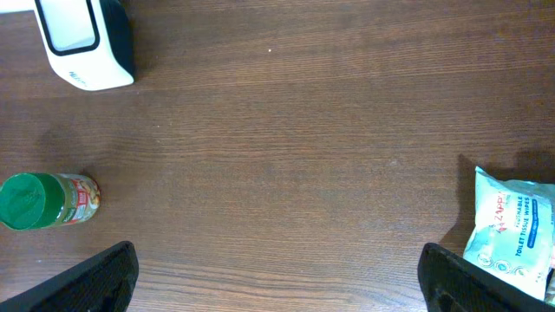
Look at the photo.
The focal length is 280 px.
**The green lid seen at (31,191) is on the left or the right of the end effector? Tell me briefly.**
Easy: left.

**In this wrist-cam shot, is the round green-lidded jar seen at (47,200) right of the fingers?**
No.

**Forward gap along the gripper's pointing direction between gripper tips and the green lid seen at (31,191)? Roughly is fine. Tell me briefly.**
198 millimetres along the approach axis.

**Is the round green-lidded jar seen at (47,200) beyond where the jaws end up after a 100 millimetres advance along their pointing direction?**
Yes.

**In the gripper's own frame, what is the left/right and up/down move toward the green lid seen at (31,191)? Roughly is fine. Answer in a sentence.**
Aligning the claw with the green lid seen at (31,191) in the gripper's frame takes 279 millimetres to the left and 99 millimetres down.

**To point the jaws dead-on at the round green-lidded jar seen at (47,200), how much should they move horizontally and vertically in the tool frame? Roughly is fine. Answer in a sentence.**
Go 258 millimetres to the left and 105 millimetres down.

